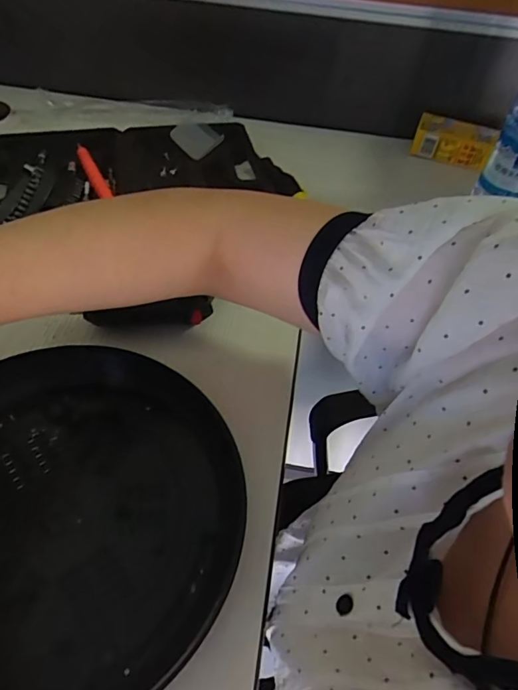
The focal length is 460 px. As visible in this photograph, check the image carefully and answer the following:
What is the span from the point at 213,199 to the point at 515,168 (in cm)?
37.3

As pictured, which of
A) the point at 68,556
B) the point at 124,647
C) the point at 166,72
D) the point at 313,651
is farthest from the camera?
the point at 166,72

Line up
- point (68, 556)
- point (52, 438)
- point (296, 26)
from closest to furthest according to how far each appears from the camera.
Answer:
point (68, 556) < point (52, 438) < point (296, 26)

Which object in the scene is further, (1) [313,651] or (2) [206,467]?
(2) [206,467]

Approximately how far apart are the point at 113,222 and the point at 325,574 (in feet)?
0.856

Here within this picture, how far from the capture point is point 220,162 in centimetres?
61.4

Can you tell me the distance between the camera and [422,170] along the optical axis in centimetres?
67.9

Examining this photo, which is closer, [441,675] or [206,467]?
[441,675]

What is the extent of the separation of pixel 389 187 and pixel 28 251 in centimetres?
57.0

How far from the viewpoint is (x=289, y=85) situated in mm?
716

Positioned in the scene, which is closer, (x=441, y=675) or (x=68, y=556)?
(x=441, y=675)

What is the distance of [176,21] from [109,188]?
28.8 cm

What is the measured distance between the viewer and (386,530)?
26.1 centimetres

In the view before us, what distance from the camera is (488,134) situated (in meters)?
0.641

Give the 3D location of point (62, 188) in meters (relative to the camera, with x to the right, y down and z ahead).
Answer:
(-0.234, -0.187, 0.548)

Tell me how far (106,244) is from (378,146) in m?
0.572

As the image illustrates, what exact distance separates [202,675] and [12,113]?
75.7 cm

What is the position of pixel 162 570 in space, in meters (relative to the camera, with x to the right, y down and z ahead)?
(-0.066, 0.153, 0.312)

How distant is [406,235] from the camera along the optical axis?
0.258 metres

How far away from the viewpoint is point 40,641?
28.3 cm

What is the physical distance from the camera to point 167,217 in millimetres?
305

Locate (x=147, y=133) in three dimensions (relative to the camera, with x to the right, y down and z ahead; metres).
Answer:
(-0.151, -0.287, 0.624)

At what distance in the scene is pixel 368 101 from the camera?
711 mm
